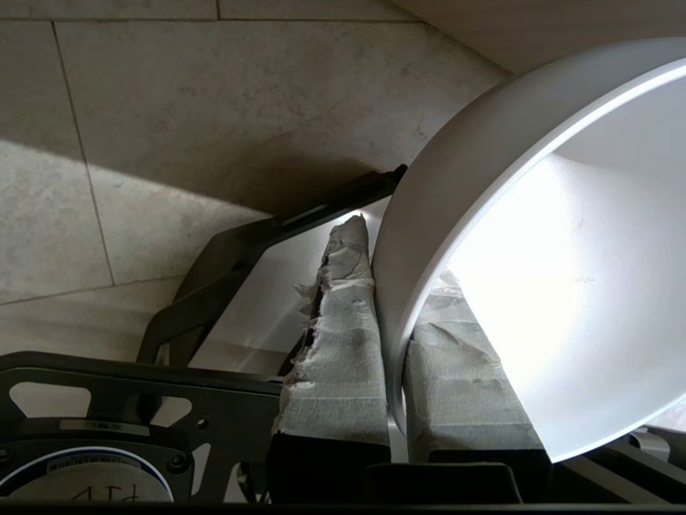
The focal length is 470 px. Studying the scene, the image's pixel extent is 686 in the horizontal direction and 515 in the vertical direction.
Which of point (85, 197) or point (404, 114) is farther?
point (404, 114)

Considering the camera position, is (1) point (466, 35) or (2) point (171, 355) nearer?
(2) point (171, 355)

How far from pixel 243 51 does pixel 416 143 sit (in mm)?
291

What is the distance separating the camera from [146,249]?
639 millimetres

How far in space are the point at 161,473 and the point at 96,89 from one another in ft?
1.59

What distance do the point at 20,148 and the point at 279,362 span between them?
40.1cm

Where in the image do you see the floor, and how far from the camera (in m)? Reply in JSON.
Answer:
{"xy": [101, 144], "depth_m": 0.575}

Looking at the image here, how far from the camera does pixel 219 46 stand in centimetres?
58.0

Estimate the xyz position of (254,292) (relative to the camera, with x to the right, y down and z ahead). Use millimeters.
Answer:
(-91, 36, 471)

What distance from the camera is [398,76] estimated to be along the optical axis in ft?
2.22

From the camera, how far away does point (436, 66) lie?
2.266ft

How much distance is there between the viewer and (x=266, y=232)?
47.9 centimetres

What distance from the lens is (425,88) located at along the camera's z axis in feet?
2.29

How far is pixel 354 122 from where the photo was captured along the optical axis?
679 millimetres

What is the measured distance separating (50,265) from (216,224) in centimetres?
21.8

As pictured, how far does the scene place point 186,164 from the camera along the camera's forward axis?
2.030 ft

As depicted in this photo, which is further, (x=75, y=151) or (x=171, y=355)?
(x=75, y=151)

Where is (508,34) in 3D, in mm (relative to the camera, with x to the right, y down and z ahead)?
(193, -260, 541)
